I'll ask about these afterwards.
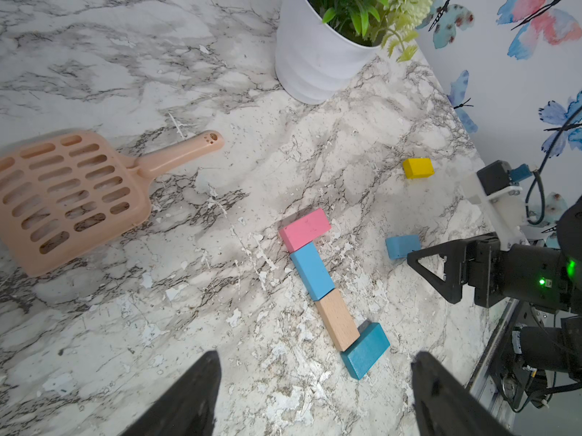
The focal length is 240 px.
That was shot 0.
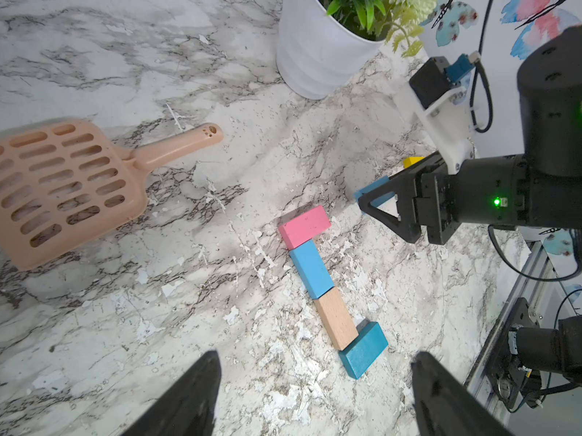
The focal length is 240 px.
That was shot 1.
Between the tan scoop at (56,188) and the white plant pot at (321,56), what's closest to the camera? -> The tan scoop is closer.
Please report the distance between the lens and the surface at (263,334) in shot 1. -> That's 10 inches.
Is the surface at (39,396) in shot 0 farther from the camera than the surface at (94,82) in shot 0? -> no
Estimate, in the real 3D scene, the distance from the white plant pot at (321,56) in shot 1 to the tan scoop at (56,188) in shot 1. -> That's roughly 11 inches.
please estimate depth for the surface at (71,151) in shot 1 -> It's about 8 inches away.
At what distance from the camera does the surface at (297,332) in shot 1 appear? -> Depth: 10 inches.
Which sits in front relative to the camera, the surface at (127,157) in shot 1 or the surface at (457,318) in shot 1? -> the surface at (127,157) in shot 1
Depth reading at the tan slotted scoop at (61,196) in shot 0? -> About 8 inches.
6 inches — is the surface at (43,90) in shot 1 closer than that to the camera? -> no
